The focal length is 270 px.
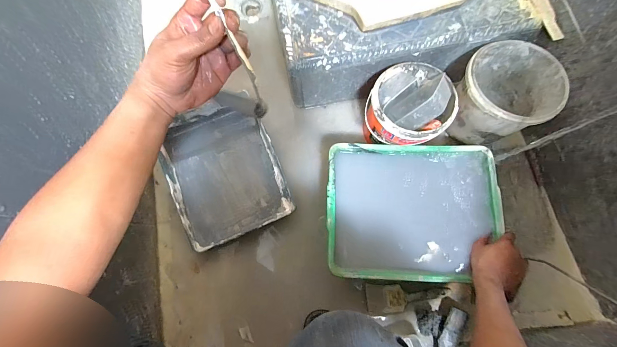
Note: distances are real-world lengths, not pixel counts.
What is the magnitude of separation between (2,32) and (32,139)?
0.546ft

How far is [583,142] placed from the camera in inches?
24.60

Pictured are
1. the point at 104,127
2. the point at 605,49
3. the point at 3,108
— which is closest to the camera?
the point at 104,127

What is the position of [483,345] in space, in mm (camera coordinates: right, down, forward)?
(258, 253, 400)

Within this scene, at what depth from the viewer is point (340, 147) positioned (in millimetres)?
657

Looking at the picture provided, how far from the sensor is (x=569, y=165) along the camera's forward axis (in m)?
0.662

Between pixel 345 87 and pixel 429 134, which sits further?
pixel 345 87

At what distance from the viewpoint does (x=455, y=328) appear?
0.627m

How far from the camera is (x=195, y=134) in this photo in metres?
0.801

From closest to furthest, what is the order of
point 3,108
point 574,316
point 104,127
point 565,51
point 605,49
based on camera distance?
point 104,127, point 3,108, point 605,49, point 565,51, point 574,316

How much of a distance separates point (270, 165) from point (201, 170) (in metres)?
0.190

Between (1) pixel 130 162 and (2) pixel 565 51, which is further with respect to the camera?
(2) pixel 565 51

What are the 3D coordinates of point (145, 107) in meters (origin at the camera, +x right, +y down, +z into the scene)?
(-0.185, -0.075, 0.309)

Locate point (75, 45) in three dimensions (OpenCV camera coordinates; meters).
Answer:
(-0.488, -0.267, 0.569)

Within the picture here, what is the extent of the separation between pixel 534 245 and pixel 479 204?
0.802 feet

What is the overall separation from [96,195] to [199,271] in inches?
19.49

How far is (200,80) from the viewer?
1.107 ft

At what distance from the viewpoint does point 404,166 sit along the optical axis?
660 mm

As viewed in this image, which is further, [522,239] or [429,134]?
[522,239]

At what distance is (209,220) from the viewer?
70.4cm

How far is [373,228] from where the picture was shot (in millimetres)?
655

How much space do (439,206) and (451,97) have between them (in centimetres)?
24.9

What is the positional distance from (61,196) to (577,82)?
0.939 m
